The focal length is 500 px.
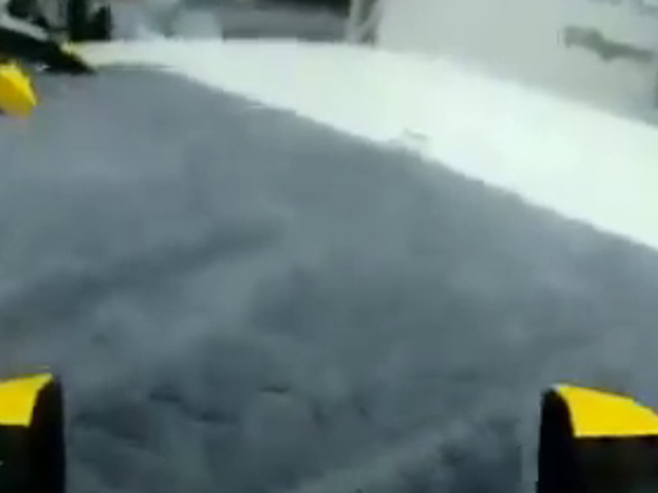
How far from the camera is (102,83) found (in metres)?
0.45

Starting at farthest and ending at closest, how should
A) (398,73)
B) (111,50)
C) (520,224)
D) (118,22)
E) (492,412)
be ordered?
(118,22)
(398,73)
(111,50)
(520,224)
(492,412)

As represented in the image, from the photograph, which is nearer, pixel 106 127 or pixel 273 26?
pixel 106 127

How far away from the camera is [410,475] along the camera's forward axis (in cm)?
12.5

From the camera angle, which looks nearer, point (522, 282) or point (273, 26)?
point (522, 282)

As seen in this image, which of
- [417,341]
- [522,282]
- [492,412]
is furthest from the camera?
[522,282]

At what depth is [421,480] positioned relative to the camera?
0.406ft

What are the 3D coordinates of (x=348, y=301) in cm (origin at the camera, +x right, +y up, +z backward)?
(0.8, -2.2, -19.4)

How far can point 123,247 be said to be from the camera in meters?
0.20

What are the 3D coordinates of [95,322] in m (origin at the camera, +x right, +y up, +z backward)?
(-0.077, -0.028, -0.154)

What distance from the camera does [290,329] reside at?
0.17m

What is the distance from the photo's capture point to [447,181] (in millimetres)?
341

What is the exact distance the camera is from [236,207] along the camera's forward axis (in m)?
0.25

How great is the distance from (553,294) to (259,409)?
0.500ft

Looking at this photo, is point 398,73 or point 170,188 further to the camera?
point 398,73

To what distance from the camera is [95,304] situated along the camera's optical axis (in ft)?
0.53

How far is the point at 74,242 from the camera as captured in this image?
7.58 inches

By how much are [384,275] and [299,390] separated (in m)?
0.08

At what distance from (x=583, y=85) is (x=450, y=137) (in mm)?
2402

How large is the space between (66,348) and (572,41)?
2830 mm

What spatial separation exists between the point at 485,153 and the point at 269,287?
1.012 ft

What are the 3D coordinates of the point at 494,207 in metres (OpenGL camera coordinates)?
(0.108, 0.023, -0.312)

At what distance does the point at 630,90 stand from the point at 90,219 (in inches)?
108.00
